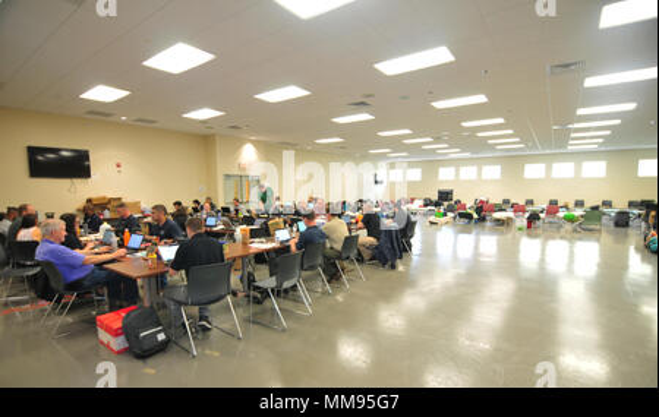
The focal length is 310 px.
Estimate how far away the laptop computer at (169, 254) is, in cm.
334.8
